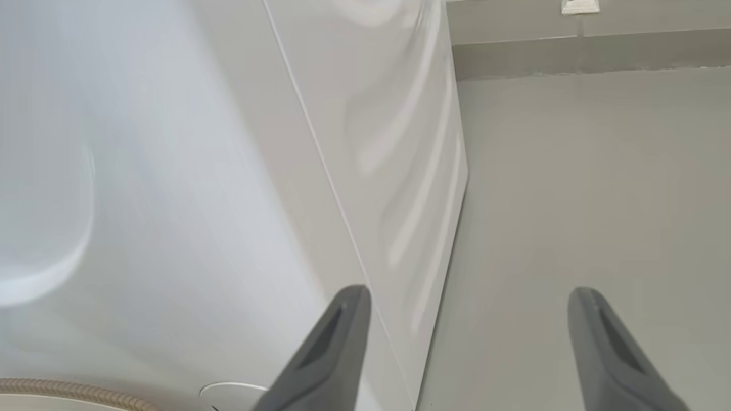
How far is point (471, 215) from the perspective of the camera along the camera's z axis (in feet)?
2.30

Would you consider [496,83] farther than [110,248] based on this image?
Yes

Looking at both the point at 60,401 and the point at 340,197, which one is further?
the point at 60,401

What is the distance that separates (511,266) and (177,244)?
41.8 centimetres

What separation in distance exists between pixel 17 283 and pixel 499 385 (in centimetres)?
41.2

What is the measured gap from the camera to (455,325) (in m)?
0.56

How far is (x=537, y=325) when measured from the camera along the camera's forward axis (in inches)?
20.70

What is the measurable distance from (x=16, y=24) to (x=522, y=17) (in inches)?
38.00

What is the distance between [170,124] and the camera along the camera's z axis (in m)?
0.25

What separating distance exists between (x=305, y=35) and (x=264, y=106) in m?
0.06

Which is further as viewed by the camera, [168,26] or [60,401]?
[60,401]

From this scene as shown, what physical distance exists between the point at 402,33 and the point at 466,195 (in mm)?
334

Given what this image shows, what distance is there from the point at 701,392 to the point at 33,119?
547mm

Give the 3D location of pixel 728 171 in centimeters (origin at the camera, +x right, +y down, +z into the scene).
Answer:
(50.4, -5.3, 63.7)

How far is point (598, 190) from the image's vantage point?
0.68 m

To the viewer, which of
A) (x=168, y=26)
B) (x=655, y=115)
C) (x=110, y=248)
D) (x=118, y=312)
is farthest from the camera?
(x=655, y=115)

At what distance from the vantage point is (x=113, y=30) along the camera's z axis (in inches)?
8.87

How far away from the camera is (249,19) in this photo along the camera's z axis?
244mm

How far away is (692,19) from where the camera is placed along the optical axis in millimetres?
873

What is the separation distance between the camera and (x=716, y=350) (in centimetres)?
44.1

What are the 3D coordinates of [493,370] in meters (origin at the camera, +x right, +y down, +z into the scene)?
(0.130, 0.171, 0.497)

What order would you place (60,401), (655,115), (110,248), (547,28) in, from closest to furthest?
(110,248)
(60,401)
(655,115)
(547,28)

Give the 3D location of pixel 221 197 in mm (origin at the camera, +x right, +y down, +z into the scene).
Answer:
(-71, -3, 271)
